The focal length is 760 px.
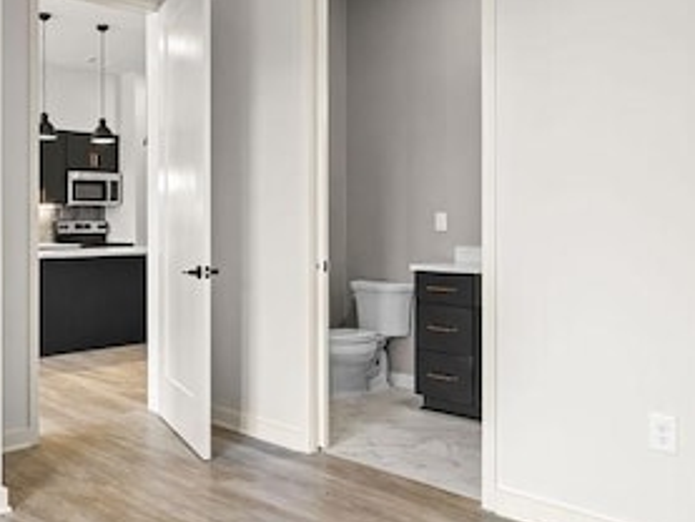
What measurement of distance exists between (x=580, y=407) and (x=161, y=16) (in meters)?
2.89

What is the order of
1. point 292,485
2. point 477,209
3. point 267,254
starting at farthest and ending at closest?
point 477,209 → point 267,254 → point 292,485

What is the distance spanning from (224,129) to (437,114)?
1.76m

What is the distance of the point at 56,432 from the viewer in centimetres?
386

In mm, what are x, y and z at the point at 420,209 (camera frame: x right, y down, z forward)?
(452, -361, 5452)

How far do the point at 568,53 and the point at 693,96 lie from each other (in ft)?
1.45

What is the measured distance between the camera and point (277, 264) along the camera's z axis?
3.90 metres

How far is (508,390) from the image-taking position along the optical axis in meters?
3.18

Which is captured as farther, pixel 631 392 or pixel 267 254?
pixel 267 254

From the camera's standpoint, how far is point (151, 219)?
14.9ft

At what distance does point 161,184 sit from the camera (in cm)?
427

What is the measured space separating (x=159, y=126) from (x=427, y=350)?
2097mm

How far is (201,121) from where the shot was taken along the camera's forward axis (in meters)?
3.59

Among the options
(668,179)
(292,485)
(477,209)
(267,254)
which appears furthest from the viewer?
(477,209)

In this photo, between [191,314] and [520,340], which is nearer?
[520,340]

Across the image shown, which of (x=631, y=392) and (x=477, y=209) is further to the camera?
(x=477, y=209)

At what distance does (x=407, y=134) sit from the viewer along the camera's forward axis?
5.47 meters

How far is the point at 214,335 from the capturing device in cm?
427

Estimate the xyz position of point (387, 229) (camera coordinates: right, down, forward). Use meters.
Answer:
(0.24, -0.23, 5.61)

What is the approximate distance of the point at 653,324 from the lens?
2.84 meters

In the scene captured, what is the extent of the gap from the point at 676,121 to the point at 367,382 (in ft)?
9.85

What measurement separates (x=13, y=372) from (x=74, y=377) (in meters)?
1.81

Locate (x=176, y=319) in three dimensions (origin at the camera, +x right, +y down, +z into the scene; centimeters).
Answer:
(-94, 32, 406)
